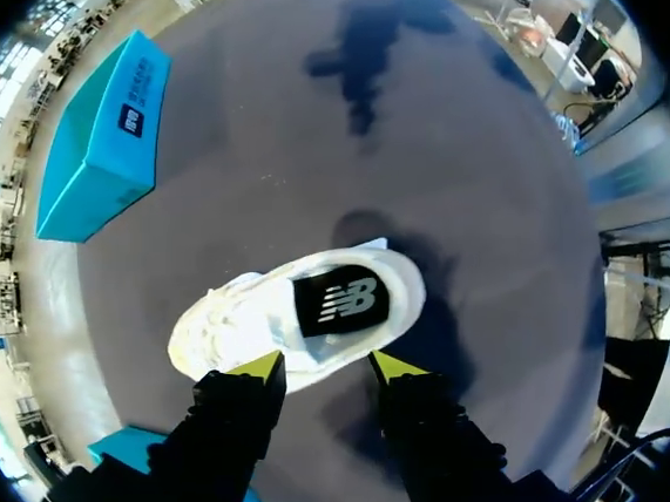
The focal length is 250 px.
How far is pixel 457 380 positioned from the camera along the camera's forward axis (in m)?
0.235

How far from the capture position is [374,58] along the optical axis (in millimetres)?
279

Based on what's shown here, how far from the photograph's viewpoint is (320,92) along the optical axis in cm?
28.4

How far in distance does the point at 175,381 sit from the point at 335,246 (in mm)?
314

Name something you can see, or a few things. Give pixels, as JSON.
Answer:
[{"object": "shoe", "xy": [296, 316]}]

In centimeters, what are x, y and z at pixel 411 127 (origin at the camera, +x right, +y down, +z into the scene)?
(9.3, -15.0, 26.4)

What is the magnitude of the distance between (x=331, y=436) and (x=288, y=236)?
10.01 inches

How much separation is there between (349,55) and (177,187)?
31.9cm

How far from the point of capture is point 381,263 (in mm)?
158

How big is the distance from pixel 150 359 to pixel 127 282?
0.442 feet

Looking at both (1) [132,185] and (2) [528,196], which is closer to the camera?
(2) [528,196]

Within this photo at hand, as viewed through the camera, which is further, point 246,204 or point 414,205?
point 246,204

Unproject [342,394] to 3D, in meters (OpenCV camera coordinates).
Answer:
(0.009, 0.164, 0.251)

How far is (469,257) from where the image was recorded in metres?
0.245

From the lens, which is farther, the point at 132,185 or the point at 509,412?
the point at 132,185

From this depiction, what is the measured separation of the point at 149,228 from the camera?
0.304m

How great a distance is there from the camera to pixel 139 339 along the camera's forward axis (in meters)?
0.294

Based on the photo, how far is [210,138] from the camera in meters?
0.301
